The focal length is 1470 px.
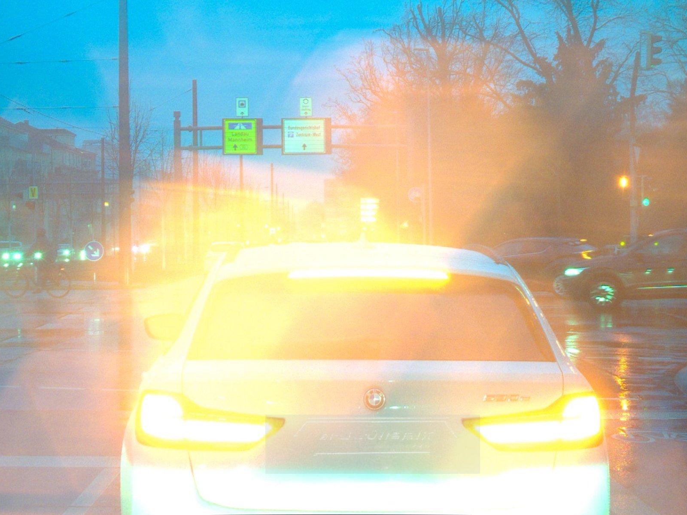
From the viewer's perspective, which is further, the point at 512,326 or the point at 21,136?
the point at 21,136

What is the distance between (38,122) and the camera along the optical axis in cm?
4850

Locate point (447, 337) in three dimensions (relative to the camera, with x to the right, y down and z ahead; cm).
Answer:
(35, 26, 491)

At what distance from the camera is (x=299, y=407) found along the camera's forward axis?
16.0ft

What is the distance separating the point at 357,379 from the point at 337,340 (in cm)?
15

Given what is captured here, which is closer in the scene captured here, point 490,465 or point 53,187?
point 490,465

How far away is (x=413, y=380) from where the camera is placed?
491 cm

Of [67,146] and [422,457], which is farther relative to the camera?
[67,146]

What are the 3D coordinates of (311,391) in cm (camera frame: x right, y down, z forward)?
(-10, 44, 486)

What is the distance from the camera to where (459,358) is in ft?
16.1

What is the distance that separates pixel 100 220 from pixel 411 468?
40.6 m

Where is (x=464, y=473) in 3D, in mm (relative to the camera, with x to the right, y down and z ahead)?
(403, 714, 4912)

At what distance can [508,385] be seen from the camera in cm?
491

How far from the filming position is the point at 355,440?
16.1 feet

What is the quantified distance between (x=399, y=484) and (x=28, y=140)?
1773 inches

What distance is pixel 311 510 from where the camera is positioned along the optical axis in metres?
4.86

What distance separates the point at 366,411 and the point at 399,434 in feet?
0.45

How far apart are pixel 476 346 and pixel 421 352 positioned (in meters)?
0.19

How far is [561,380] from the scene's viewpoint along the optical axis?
4971mm

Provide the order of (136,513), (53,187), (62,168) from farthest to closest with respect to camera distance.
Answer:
(53,187), (62,168), (136,513)

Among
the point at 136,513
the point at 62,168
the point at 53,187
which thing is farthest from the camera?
the point at 53,187

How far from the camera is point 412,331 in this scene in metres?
4.91

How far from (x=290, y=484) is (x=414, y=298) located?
2.42 ft
